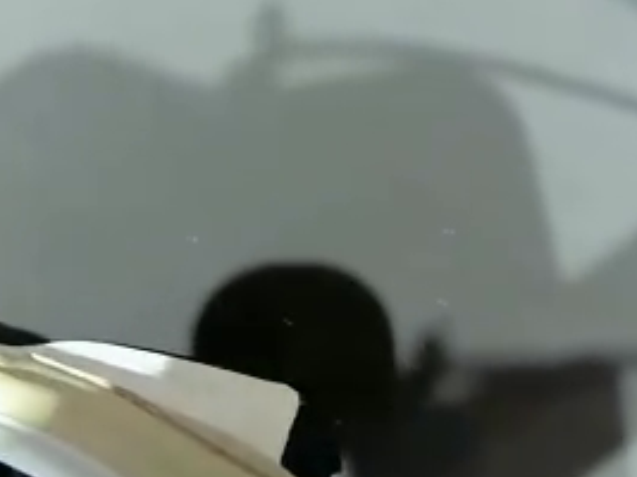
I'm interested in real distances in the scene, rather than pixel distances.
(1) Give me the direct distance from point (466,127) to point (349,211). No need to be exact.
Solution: approx 0.06 m
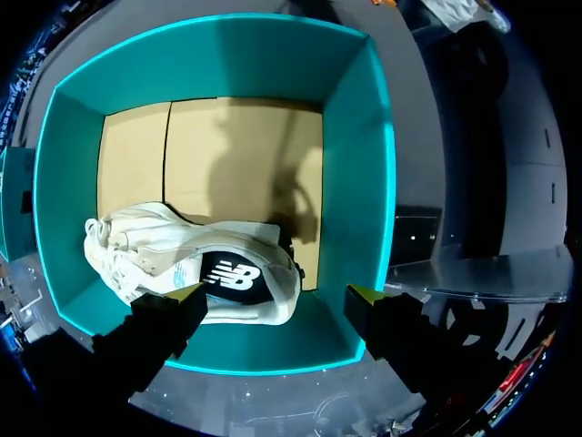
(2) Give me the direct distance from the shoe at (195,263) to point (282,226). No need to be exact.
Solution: approx 0.13 m
